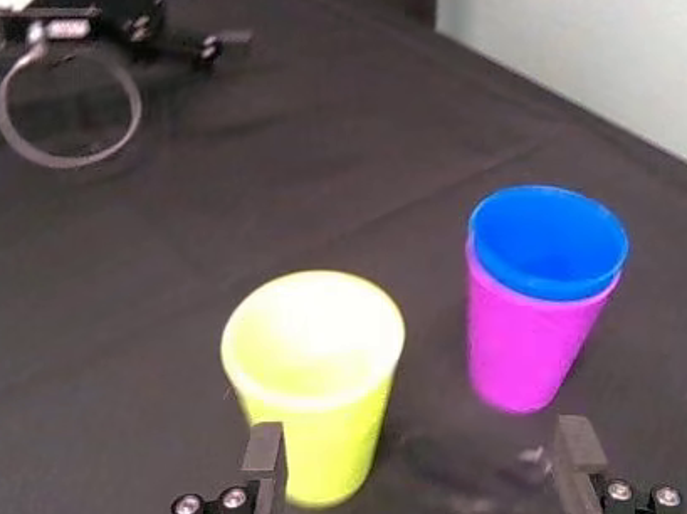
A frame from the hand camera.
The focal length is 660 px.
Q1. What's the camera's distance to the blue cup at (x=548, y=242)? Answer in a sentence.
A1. It's 12.0 inches away.

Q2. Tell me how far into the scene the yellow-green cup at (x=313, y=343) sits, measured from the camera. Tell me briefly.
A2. Estimated at 10.4 inches.

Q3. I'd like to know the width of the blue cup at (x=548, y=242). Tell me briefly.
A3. The blue cup at (x=548, y=242): about 2.5 inches.

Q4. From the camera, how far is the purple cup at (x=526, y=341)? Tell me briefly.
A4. 10.7 inches from the camera.

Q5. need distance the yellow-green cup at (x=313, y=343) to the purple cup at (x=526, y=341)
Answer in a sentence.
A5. They're about 3.4 inches apart.

